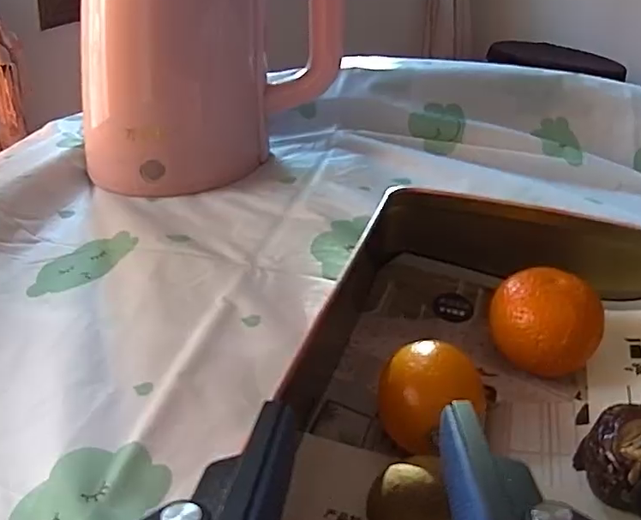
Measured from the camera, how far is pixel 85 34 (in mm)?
305

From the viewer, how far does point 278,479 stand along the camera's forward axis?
9.5cm

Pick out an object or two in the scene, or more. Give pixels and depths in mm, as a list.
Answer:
- dark shrivelled fruit (625, 458): 131 mm
- metal tray (535, 214): 219 mm
- brownish-green fruit (410, 501): 127 mm
- tall pink kettle (183, 43): 307 mm

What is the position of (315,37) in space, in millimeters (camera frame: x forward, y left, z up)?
(352, 6, 159)

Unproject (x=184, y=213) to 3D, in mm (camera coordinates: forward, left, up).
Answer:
(316, 84, 29)

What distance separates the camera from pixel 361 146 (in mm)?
383

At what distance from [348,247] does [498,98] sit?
0.221 m

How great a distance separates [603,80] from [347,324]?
14.27 inches

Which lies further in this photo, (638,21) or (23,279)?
(638,21)

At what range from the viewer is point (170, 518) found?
0.076m

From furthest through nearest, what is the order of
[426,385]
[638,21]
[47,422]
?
[638,21] → [47,422] → [426,385]

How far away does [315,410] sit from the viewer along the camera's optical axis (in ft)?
0.591

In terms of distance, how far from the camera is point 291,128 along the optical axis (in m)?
0.423

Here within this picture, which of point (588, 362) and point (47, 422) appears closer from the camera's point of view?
point (47, 422)

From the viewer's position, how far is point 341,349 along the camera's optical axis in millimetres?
200

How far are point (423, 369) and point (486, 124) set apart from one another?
0.936 feet

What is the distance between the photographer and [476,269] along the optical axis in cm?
24.6

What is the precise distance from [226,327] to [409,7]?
2174 millimetres
